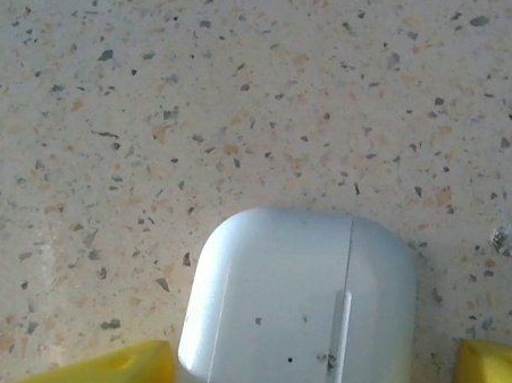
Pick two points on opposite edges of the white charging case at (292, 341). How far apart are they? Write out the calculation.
Physical span: about 4.2 cm
Edge pixels: (182, 333), (410, 350)
Apparent span = sqrt((410 - 182)^2 + (350 - 333)^2) = 229 px
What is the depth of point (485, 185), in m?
0.110
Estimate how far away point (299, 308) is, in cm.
7.8
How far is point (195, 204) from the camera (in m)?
0.109
